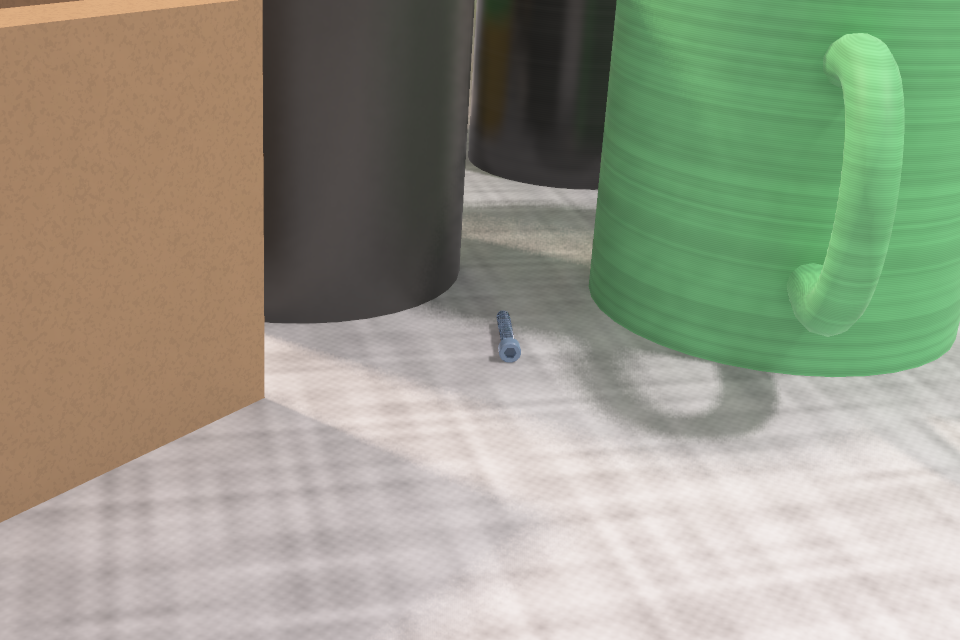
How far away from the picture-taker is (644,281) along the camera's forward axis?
275 millimetres

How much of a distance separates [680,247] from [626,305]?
2.2 centimetres

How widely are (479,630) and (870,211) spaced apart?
0.098 meters

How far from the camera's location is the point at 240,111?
0.214 m

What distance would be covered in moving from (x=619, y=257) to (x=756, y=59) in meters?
0.057

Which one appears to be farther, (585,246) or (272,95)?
(585,246)

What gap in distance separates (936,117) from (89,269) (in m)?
0.163

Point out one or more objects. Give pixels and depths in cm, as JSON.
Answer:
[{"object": "mug", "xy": [767, 180], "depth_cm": 25.1}]

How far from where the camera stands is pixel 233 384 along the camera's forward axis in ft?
0.757

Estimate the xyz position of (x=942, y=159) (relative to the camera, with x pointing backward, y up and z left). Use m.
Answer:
(-0.251, 0.032, -0.093)

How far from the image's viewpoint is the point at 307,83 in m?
0.254

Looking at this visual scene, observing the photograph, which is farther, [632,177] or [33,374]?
[632,177]

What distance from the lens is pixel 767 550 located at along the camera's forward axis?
20.0cm

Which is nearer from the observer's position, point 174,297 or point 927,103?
point 174,297

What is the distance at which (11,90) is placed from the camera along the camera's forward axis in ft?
0.575

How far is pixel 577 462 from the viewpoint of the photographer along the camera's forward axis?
0.731 feet

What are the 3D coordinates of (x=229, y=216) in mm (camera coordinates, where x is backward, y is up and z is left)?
(-218, 18, 44)

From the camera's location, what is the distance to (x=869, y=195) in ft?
0.696
